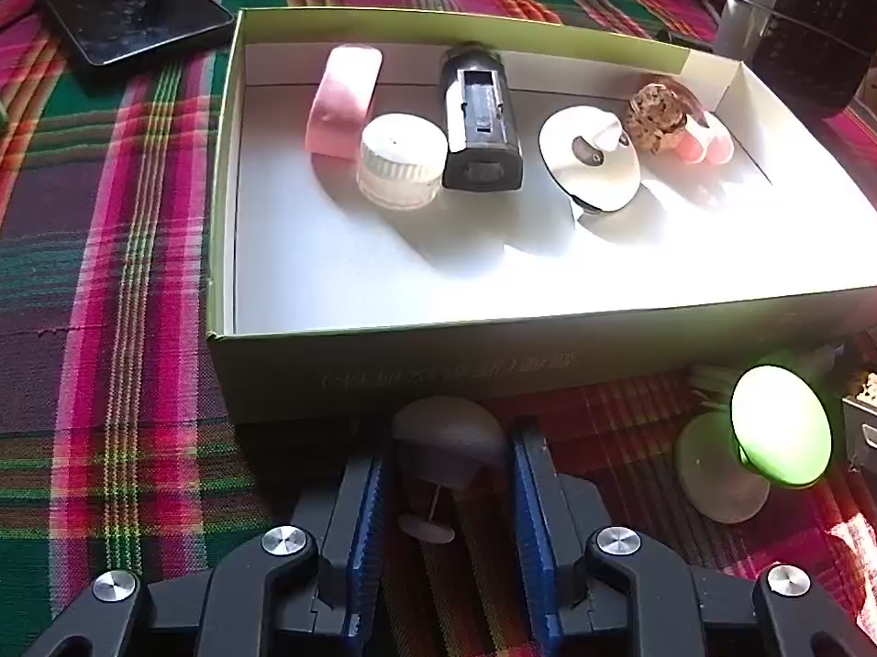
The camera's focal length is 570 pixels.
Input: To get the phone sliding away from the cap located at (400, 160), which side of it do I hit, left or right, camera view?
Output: right
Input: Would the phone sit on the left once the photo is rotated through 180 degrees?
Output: no
